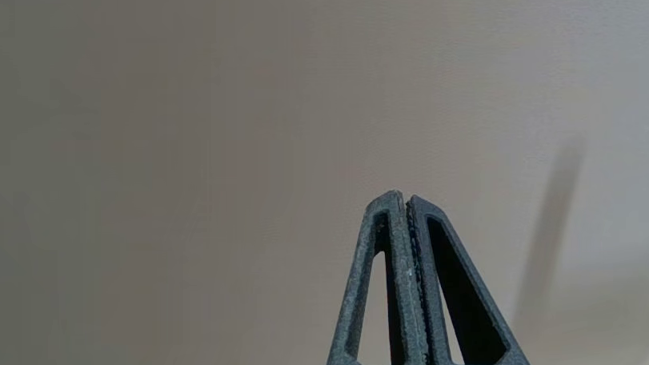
* **the door @ (164, 135)–the spot at (124, 68) distance:** 60 mm
* **sensor-to-spot at (124, 68) distance:** 413 mm
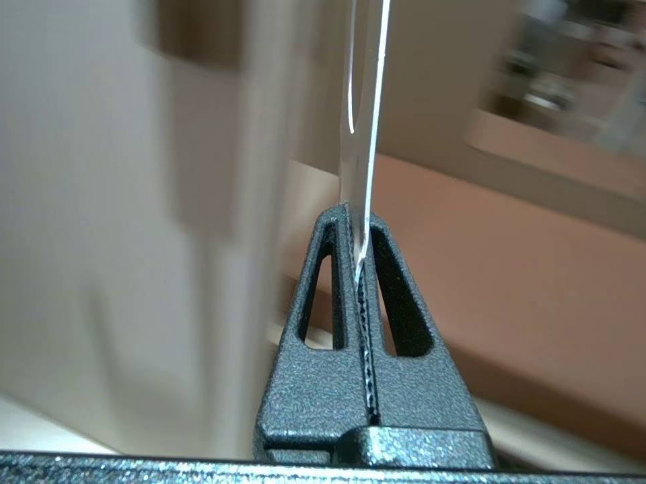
* **the spot at (95, 401)–the spot at (628, 260) distance:** 960 mm
* **sensor-to-spot at (163, 174) distance:** 382 mm
